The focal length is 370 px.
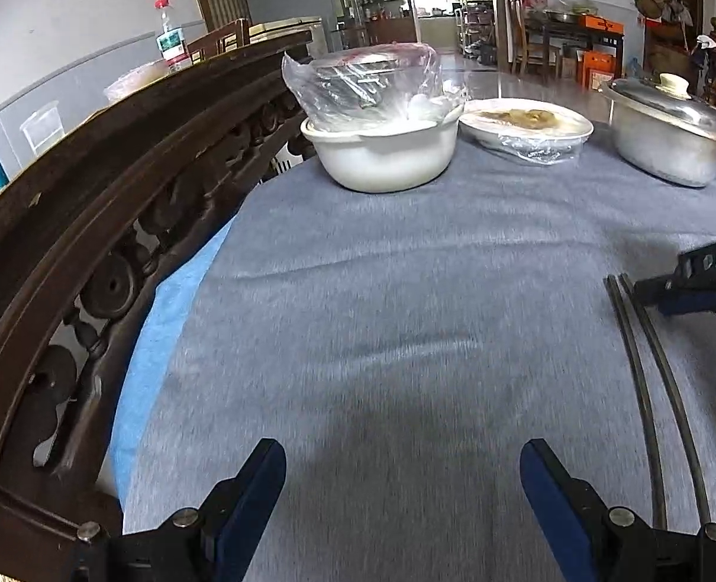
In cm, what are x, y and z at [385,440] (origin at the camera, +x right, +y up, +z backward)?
(1.4, -8.3, -19.0)

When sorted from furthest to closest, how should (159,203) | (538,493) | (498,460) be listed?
(159,203)
(498,460)
(538,493)

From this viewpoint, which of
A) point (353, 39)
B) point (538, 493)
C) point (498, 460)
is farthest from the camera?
point (353, 39)

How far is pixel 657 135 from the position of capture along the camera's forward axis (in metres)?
0.303

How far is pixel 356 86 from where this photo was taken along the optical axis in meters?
0.306

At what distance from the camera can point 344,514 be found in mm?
163

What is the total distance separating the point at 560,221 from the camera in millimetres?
300

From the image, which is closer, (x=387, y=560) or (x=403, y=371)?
(x=387, y=560)

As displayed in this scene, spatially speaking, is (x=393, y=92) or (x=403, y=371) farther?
(x=393, y=92)

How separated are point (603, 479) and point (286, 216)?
0.377 metres

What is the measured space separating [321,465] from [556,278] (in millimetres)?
215

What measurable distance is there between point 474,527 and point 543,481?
89 millimetres

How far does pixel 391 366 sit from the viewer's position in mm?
226

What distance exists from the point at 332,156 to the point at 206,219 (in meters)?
0.179

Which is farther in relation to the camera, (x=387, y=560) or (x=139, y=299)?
(x=139, y=299)

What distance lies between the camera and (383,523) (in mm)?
156

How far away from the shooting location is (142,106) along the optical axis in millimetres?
291

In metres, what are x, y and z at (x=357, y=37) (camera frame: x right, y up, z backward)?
(-0.087, 2.329, -2.720)

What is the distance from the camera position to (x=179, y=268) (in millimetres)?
371

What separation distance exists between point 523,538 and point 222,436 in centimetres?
19.0

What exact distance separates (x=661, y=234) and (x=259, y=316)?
0.384m

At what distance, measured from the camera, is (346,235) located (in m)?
0.342

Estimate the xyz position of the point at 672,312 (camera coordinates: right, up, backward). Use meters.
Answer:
(0.221, -0.006, -0.187)
